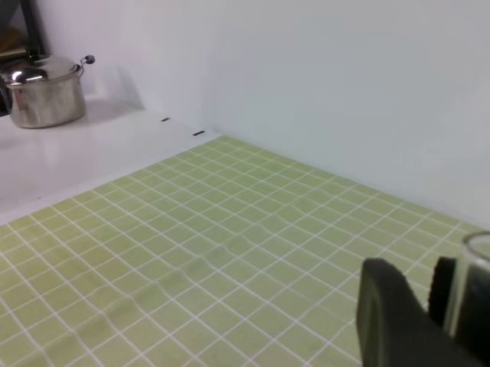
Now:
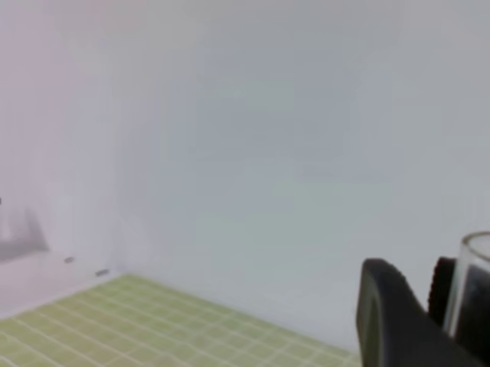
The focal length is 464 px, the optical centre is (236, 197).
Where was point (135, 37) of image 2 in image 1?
out of view
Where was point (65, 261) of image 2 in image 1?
[162, 121]
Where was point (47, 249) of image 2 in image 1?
[143, 108]
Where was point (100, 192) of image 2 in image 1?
[195, 50]
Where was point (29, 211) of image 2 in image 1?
[123, 70]
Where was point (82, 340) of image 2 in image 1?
[193, 199]
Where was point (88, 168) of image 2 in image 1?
[181, 24]
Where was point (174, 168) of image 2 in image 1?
[277, 24]
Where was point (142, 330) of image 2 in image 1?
[247, 192]
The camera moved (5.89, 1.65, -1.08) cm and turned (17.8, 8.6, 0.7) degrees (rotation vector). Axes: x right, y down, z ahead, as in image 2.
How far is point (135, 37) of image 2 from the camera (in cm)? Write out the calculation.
Same point in image 1: out of view, so can't triangulate
Depth ≈ 88.6 cm
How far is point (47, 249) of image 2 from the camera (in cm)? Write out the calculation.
Same point in image 1: (143, 108)
Lens distortion: small
Without the rotation = (143, 108) rotated by (-17.8, -8.6, -0.7) degrees = (68, 255)
Shift in x = 68 − 47 = 21 px
Pixels from centre = 68 − 236 = -168 px
Depth = (focal length × move right − pixels from centre × move ahead) ÷ shift = (464 × 5.89 − (-168) × (-1.08)) ÷ 21 = (2732.96 − 181.44) ÷ 21 = 2551.52 ÷ 21 = 121.5 cm
